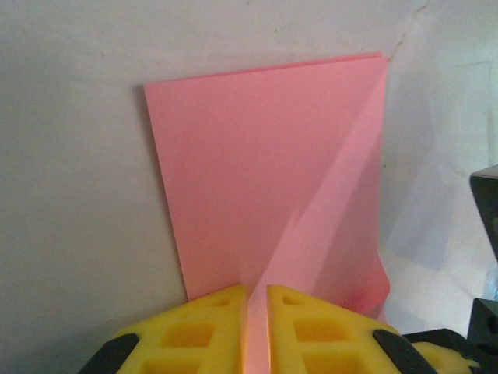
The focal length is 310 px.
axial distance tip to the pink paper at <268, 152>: 0.016 m
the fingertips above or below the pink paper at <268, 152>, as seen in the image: below
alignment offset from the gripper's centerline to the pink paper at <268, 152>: right: 0.004 m; up: 0.042 m
